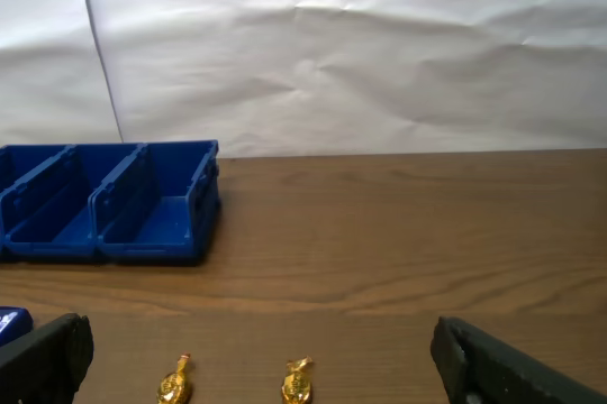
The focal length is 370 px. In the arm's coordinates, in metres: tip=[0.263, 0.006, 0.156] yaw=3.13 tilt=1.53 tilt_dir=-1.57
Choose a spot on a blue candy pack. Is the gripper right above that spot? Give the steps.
Blue candy pack: at (3, 323)
Going straight down, the gripper lands: below the picture
Offset right in the picture ~ -0.221 m
Offset up in the picture ~ 0.127 m
Picture right, in the arm's axes = (cos(yaw), sin(yaw)) = (cos(3.13), sin(3.13)) = (-1.000, 0.012)
Picture up, in the arm's axes = (-sin(yaw), cos(yaw)) = (-0.012, -1.000)
Move = offset right * picture right + offset up * picture up = -0.221 * (-1.000, 0.012) + 0.127 * (-0.012, -1.000) = (0.219, -0.130) m
Target = tip + move = (0.263, 0.006) + (0.219, -0.130) = (0.482, -0.124) m
Distance to move = sqrt(0.219**2 + (-0.130)**2) = 0.255 m
Lined up (within 0.02 m)? 0.255 >= 0.02, so no
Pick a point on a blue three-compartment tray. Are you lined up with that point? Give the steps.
Blue three-compartment tray: at (71, 222)
Going straight down, the gripper lands: below the picture
Offset right in the picture ~ -0.261 m
Offset up in the picture ~ 0.309 m
Picture right, in the arm's axes = (cos(yaw), sin(yaw)) = (cos(3.13), sin(3.13)) = (-1.000, 0.012)
Picture up, in the arm's axes = (-sin(yaw), cos(yaw)) = (-0.012, -1.000)
Move = offset right * picture right + offset up * picture up = -0.261 * (-1.000, 0.012) + 0.309 * (-0.012, -1.000) = (0.257, -0.312) m
Target = tip + move = (0.263, 0.006) + (0.257, -0.312) = (0.520, -0.306) m
Distance to move = sqrt(0.257**2 + (-0.312)**2) = 0.404 m
Lined up (within 0.02 m)? 0.404 >= 0.02, so no
